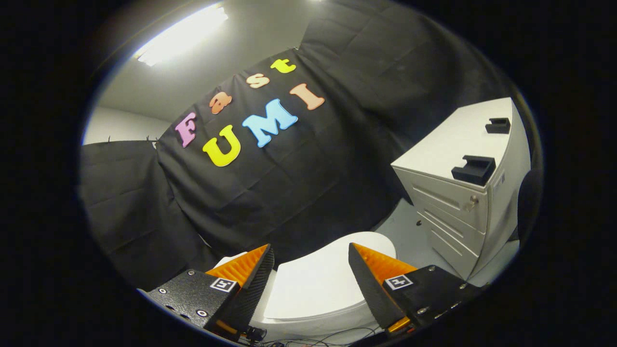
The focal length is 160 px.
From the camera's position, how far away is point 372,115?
1037 millimetres

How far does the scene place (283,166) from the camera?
108.0 cm

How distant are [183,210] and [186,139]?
28.91 inches

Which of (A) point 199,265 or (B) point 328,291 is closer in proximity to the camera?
(B) point 328,291

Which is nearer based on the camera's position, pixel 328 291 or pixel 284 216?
pixel 328 291

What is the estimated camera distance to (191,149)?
3.468 feet

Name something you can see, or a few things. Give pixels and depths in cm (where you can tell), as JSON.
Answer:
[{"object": "closed toilet lid", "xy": [315, 284], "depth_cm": 38.6}, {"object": "drawer cabinet", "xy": [462, 202]}]

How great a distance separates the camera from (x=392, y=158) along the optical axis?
3.582 feet

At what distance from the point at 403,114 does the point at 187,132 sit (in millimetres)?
1781

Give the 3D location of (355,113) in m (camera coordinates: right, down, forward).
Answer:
(0.322, -0.591, 1.086)

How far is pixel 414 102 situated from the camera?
678 millimetres

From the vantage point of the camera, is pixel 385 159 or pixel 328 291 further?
pixel 385 159

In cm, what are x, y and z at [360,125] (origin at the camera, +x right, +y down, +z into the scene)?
(36.0, -48.2, 110.5)

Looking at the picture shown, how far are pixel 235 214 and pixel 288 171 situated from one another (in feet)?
1.791

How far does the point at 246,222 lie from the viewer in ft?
3.457

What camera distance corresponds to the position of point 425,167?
31.1 centimetres

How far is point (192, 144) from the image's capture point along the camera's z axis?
1.062 meters

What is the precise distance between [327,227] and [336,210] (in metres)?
0.158
